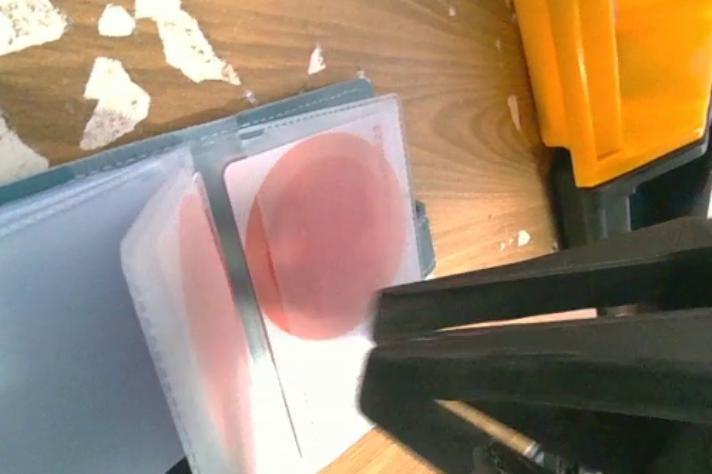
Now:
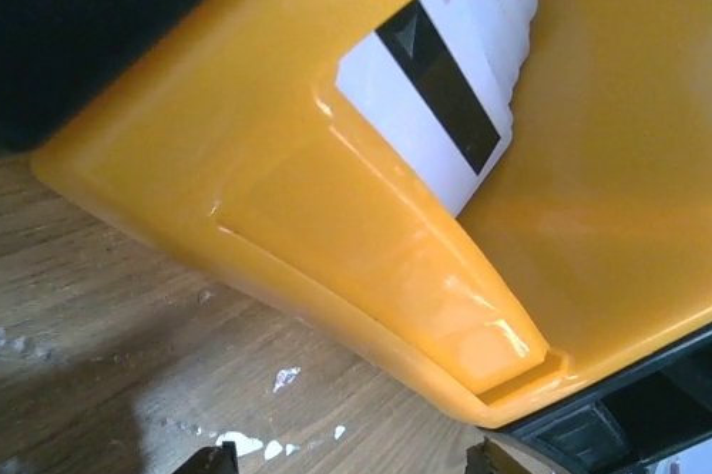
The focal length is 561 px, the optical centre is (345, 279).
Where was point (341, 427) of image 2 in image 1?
[452, 10]
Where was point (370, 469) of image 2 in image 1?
[462, 63]
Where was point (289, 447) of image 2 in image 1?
out of view
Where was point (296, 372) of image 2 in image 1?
out of view
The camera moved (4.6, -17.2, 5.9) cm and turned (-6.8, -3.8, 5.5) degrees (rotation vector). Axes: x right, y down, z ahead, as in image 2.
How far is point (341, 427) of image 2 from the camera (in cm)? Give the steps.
Match in image 1: (452, 10)
Lens distortion: small
With the camera's turn undone = (452, 10) rotated by (6.8, 3.8, -5.5) degrees = (468, -94)
Disparity in y = -94 − 427 = -521 px
Pixels from centre = -94 − 279 = -373 px
Depth = (focal length × move down − pixels from centre × move ahead) ÷ disparity = (561 × (-17.2) − (-373) × 5.9) ÷ (-521) = (-9649.2 − (-2200.7)) ÷ (-521) = -7448.5 ÷ (-521) = 14.3 cm
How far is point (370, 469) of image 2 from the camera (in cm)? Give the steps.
Match in image 1: (462, 63)
Lens distortion: small
With the camera's turn undone = (462, 63) rotated by (6.8, 3.8, -5.5) degrees = (483, -35)
Disparity in y = -35 − 469 = -504 px
Pixels from centre = -35 − 279 = -314 px
Depth = (focal length × move down − pixels from centre × move ahead) ÷ disparity = (561 × (-17.2) − (-314) × 5.9) ÷ (-504) = (-9649.2 − (-1852.6)) ÷ (-504) = -7796.6 ÷ (-504) = 15.5 cm
